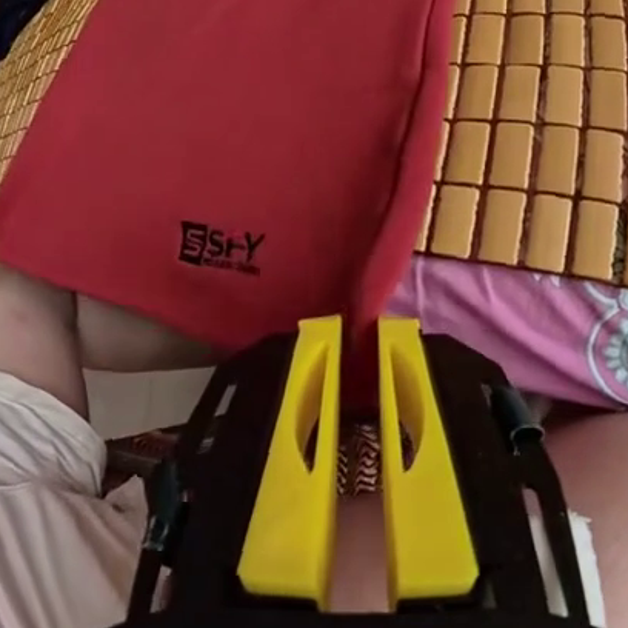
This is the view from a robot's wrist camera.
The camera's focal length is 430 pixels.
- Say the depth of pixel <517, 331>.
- 21.3 cm
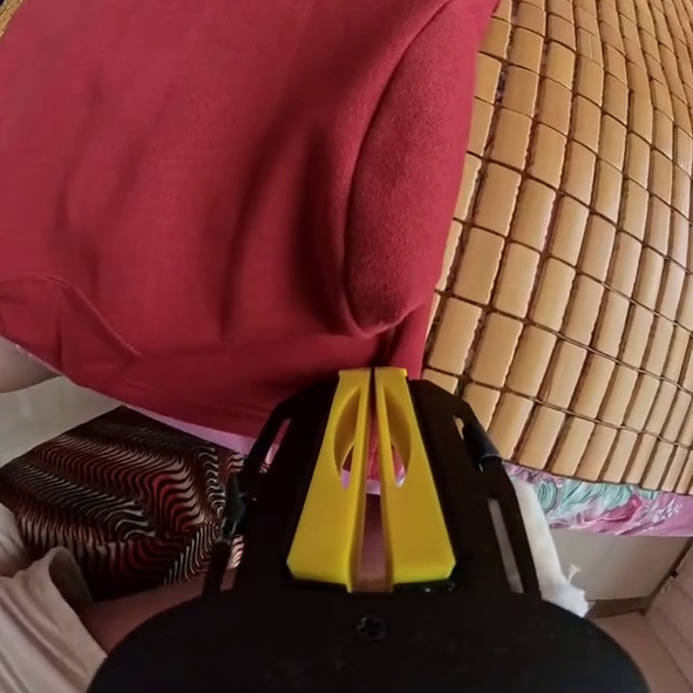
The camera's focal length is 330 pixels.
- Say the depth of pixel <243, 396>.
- 17.5 cm
